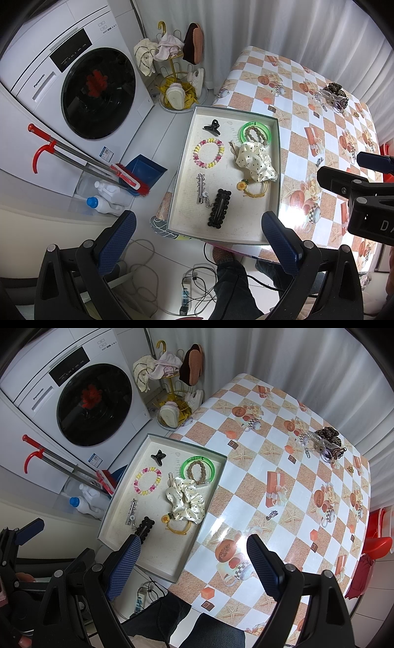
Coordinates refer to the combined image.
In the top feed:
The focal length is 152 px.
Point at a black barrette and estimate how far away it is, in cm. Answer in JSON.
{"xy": [218, 208], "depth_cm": 29.7}
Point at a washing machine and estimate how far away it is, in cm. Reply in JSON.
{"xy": [81, 81], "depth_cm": 43.4}
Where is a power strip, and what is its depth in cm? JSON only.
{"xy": [187, 292], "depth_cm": 66.9}
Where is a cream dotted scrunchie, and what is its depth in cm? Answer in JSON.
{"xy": [256, 160], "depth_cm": 27.4}
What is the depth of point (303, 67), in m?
0.465
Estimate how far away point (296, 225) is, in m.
0.280
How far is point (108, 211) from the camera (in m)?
0.744
